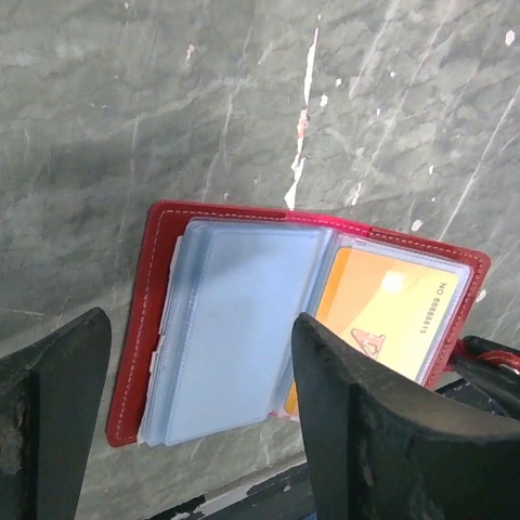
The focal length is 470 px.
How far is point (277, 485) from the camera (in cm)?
27.4
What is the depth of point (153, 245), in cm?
16.2
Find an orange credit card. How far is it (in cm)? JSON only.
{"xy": [387, 295], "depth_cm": 20.0}
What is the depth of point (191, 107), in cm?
15.0
